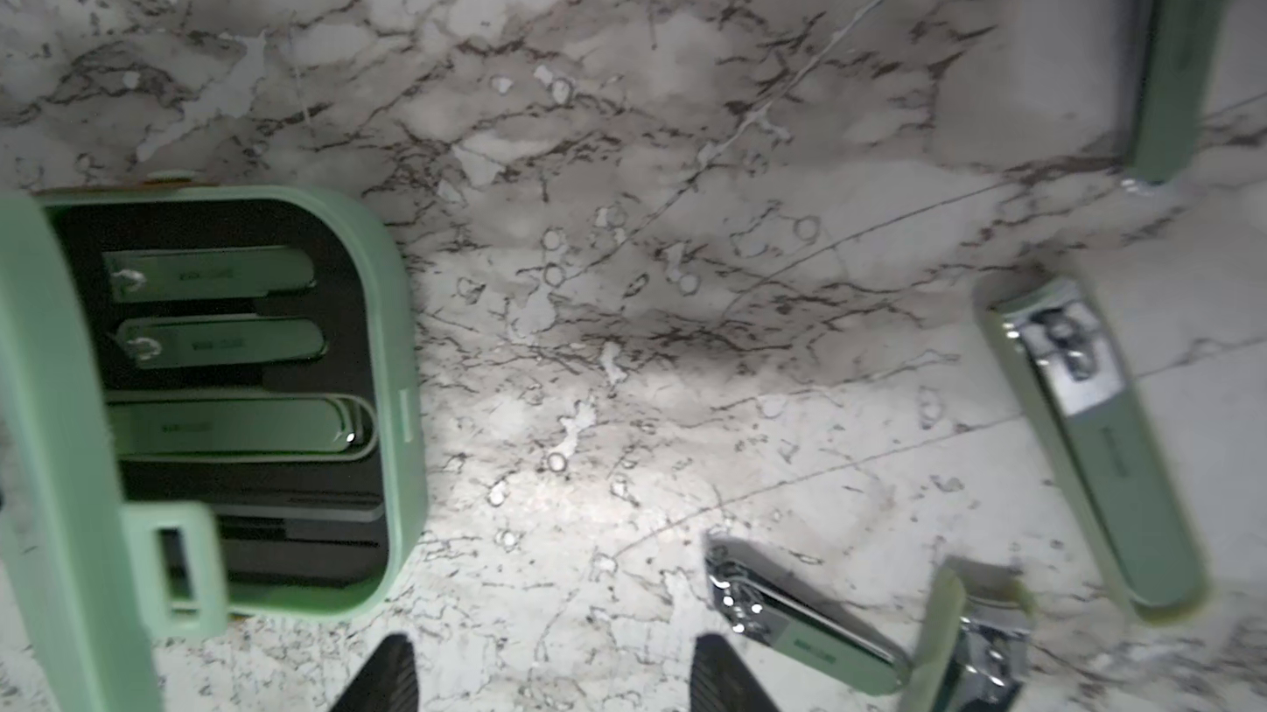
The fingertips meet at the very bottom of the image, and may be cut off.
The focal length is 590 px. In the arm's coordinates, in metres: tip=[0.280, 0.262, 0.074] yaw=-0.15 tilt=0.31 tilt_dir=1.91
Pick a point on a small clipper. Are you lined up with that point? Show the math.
Small clipper: at (761, 610)
Going straight down, the gripper lands at: (597, 494)
Error right in the picture ≈ 0.043 m
Error up in the picture ≈ -0.023 m
Picture right, in the arm's axes = (cos(yaw), sin(yaw)) = (cos(-0.15), sin(-0.15)) = (0.989, -0.149)
Picture up, in the arm's axes = (-sin(yaw), cos(yaw)) = (0.149, 0.989)
Move = error right × picture right + error up × picture up = 0.043 × (0.989, -0.149) + (-0.023) × (0.149, 0.989) = (0.039, -0.029) m
Goal = tip + move = (0.280, 0.262) + (0.039, -0.029) = (0.319, 0.233) m
Length of the move = √(0.039² + (-0.029)²) = 0.049 m
Lined up (within 0.02 m)? 0.049 ≥ 0.02, so no
